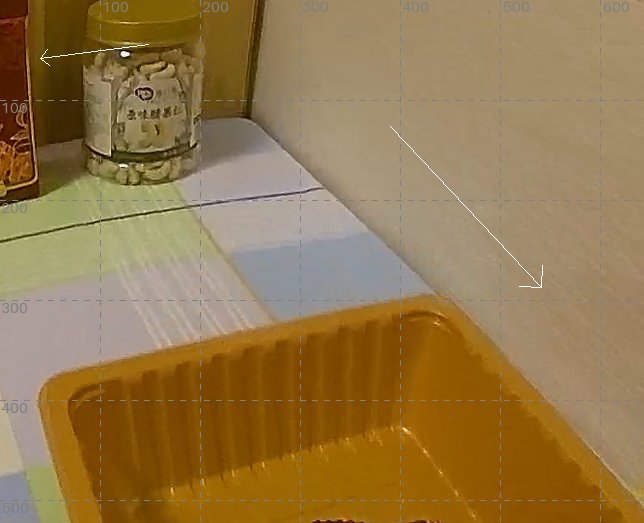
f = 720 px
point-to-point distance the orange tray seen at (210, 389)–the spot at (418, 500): 11.7 centimeters.
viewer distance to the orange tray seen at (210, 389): 32.5 centimeters.
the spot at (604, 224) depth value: 36.6 centimeters.
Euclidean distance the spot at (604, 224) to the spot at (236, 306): 23.1 centimeters.
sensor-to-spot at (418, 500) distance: 34.3 centimeters.
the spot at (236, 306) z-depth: 45.9 centimeters.
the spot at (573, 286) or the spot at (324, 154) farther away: The spot at (324, 154).
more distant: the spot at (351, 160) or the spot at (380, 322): The spot at (351, 160).
